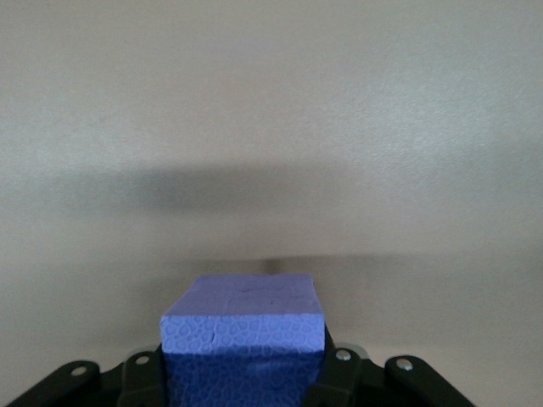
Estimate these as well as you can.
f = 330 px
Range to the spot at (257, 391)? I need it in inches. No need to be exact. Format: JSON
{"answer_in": 5}

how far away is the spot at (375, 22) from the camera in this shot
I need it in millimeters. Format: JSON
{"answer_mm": 185}

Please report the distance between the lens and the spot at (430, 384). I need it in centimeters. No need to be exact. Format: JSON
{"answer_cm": 10}

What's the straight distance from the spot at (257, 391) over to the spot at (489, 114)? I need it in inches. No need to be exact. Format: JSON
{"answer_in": 7}

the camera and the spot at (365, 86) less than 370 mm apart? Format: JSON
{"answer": true}

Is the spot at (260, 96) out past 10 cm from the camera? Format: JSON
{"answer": true}

